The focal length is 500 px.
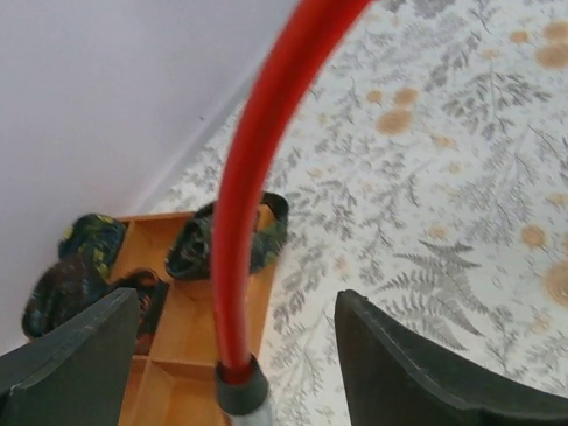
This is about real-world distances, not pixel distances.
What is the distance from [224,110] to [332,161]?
21.6cm

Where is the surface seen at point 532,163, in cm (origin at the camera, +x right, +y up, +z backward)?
(23.8, 4.7, -50.4)

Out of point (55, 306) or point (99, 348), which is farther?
point (55, 306)

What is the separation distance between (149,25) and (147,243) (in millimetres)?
269

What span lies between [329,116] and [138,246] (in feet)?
0.940

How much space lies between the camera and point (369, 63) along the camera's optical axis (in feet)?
2.218

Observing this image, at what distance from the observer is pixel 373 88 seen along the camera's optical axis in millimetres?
646

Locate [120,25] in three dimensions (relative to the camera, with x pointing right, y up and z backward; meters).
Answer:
(-0.193, 0.221, -0.584)

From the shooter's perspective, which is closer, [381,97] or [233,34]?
[381,97]

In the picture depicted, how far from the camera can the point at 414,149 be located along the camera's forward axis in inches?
22.19

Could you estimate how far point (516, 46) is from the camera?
1.978 feet

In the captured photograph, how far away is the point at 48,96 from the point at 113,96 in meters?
0.083

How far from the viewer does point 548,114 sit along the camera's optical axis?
0.531 meters

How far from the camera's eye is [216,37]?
704mm

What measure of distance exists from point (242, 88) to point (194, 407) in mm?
473

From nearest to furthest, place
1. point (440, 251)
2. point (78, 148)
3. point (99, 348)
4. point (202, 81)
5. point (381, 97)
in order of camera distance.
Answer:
point (99, 348)
point (440, 251)
point (78, 148)
point (381, 97)
point (202, 81)

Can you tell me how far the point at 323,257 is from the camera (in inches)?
20.51

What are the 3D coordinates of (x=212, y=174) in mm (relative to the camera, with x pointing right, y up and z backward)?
(-94, 50, -656)

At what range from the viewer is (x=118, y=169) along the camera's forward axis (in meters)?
0.635

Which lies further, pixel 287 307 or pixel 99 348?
pixel 287 307

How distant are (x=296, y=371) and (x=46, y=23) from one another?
438 millimetres

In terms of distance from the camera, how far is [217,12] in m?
0.695

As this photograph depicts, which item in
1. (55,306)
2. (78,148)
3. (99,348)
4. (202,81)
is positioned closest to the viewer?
(99,348)
